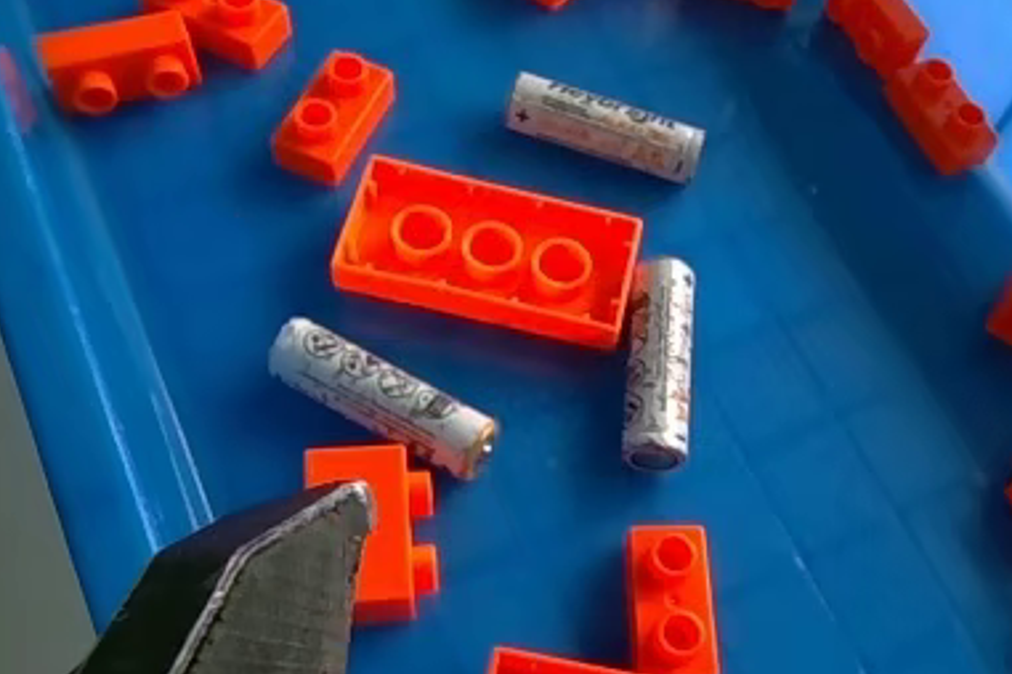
### Next: overall length of the long orange brick. A rough figure will do.
57 mm

